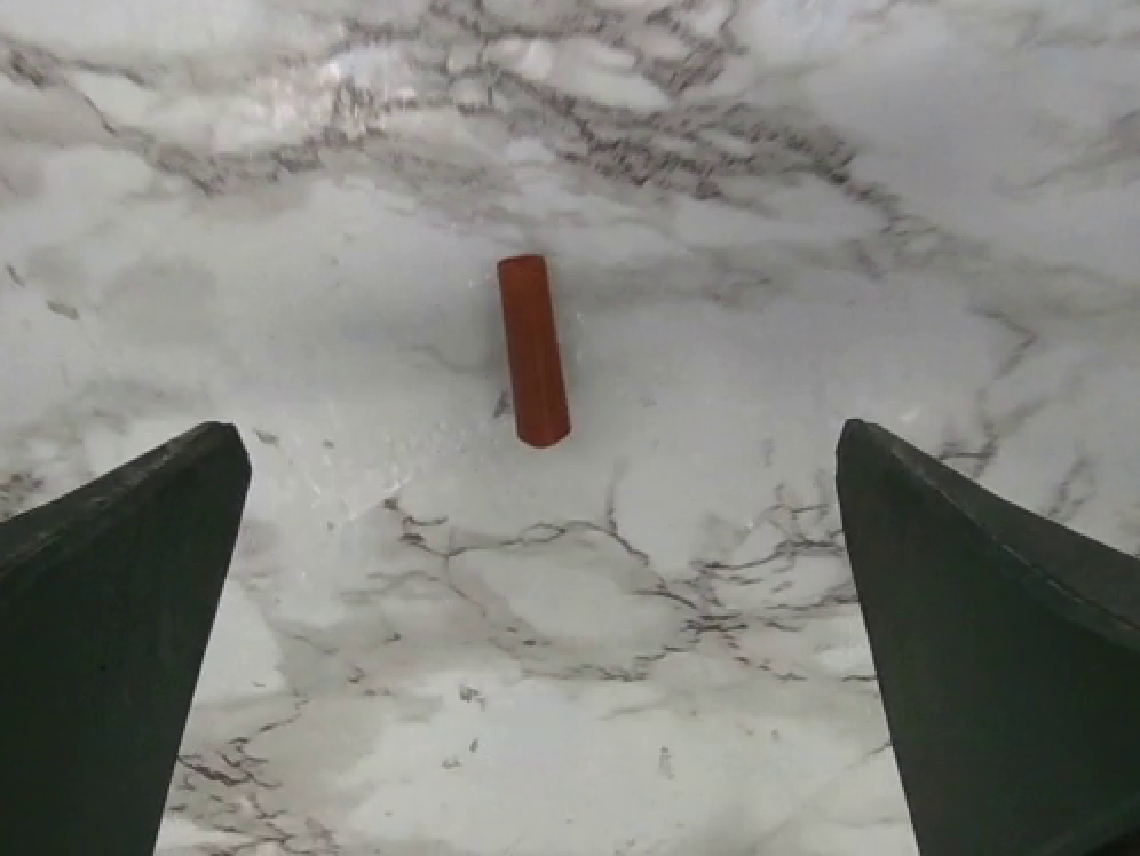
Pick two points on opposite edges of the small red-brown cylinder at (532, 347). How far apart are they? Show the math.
True size ≈ 4.4 cm
Edge pixels: (520, 254), (546, 447)
Apparent size = √((546 - 520)² + (447 - 254)²) = 195 px
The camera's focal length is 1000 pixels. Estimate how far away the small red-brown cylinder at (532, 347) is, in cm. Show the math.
Depth = focal length × true size / apparent size = 1000 × 4.4 / 195 = 22.6 cm
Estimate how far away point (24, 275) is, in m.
0.223
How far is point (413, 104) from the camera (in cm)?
22.0
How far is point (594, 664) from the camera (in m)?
0.248
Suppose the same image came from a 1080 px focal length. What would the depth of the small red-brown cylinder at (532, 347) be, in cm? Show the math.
Depth = focal length × true size / apparent size = 1080 × 4.4 / 195 = 24.4 cm
